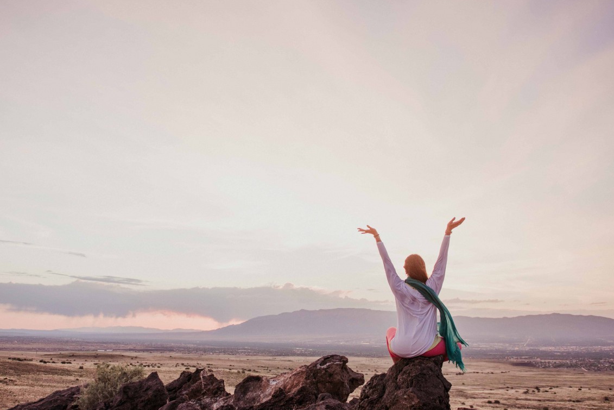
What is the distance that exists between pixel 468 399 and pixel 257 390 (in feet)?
128

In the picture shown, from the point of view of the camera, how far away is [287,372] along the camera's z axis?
12078 mm

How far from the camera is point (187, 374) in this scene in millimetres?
13602

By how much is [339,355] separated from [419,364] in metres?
4.39

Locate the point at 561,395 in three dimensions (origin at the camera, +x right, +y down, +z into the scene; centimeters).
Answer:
(3092, 2356, 5150)

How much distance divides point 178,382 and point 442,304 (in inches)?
394

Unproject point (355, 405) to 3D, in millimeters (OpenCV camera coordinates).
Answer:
(934, 3937, 7924)

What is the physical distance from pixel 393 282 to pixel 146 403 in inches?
288

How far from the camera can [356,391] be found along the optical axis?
43.4 meters

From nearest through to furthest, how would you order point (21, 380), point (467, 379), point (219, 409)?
1. point (219, 409)
2. point (21, 380)
3. point (467, 379)

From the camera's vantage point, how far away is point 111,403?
10424 mm

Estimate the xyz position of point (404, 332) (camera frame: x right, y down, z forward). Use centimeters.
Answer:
(181, 242, 778)

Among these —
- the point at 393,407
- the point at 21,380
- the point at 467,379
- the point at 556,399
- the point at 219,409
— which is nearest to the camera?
the point at 393,407

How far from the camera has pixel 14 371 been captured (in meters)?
40.2

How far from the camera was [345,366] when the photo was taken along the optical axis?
38.9 feet

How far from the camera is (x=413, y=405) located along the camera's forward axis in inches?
279

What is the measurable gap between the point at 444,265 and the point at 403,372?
7.16ft

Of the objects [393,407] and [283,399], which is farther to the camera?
[283,399]

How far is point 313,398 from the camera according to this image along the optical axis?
10739 mm

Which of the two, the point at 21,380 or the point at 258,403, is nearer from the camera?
the point at 258,403

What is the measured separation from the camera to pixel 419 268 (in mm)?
7713

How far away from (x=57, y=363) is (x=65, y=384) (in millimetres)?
30302

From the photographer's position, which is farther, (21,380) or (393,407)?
(21,380)
